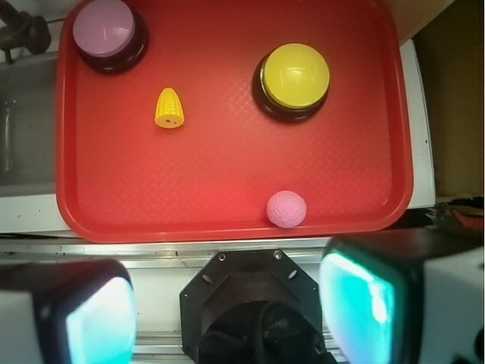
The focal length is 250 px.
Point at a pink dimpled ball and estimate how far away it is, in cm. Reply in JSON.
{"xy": [287, 208], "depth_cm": 25.4}
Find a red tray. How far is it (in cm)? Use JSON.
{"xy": [228, 205], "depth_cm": 28.0}
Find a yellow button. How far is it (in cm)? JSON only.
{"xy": [295, 80], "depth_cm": 25.2}
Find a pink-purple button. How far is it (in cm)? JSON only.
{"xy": [108, 32], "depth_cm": 25.7}
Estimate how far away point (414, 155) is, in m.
0.294
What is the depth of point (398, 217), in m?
0.276
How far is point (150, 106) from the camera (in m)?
0.284
